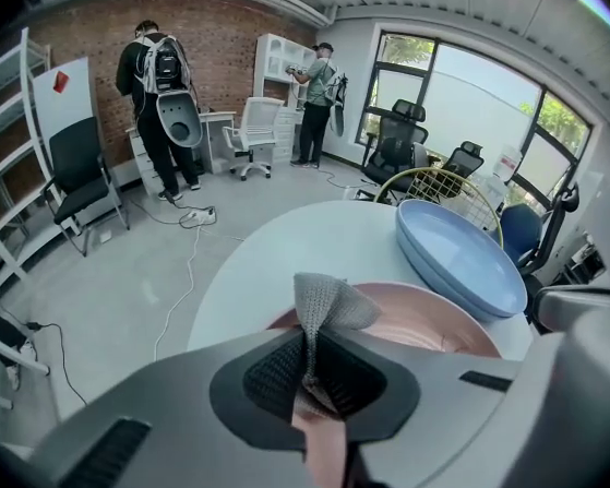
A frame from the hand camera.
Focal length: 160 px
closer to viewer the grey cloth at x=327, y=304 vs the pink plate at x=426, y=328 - The grey cloth.
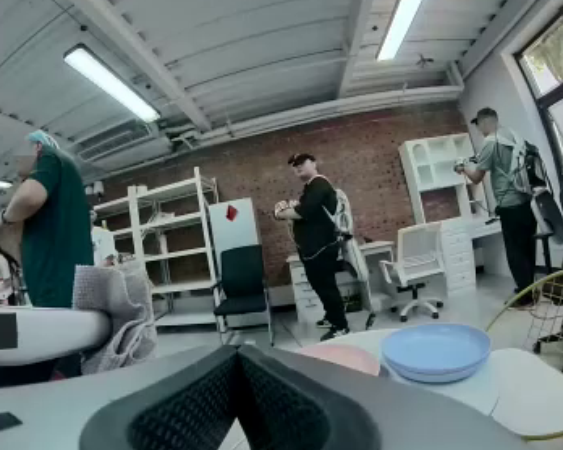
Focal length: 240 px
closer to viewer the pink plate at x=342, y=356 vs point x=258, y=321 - The pink plate at x=342, y=356.
